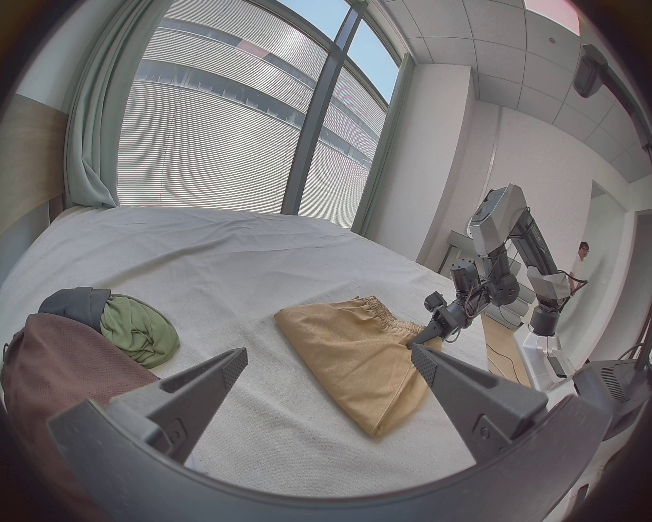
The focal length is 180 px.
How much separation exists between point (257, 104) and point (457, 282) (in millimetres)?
1503

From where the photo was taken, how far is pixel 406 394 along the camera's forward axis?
21.5cm

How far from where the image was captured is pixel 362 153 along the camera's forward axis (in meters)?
1.82

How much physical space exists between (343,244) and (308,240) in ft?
0.74

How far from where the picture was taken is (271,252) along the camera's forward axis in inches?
23.78

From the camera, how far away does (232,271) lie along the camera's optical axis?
16.74 inches

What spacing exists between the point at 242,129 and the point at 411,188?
1810 mm

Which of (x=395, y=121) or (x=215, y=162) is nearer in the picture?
(x=215, y=162)

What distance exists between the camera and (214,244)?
1.716ft

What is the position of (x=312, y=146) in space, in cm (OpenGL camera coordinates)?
(-10.9, 95.7, -131.8)

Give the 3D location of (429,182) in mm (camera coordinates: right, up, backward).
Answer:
(1180, 900, -1730)

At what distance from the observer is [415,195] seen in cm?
184.4

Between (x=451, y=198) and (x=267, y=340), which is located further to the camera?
(x=451, y=198)

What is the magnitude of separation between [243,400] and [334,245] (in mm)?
821

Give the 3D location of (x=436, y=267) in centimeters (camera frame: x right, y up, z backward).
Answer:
(163.4, -9.4, -232.6)

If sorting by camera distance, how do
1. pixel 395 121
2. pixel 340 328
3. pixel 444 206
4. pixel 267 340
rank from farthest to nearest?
pixel 444 206 → pixel 395 121 → pixel 340 328 → pixel 267 340

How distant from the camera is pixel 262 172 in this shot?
1.23 metres

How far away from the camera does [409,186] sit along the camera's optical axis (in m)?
1.86

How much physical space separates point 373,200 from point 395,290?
1.73m

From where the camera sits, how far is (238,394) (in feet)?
0.58

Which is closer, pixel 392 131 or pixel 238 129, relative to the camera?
pixel 238 129

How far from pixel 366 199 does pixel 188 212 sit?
71.89 inches

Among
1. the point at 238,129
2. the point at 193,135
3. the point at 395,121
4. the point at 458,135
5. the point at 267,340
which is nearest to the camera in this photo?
the point at 267,340
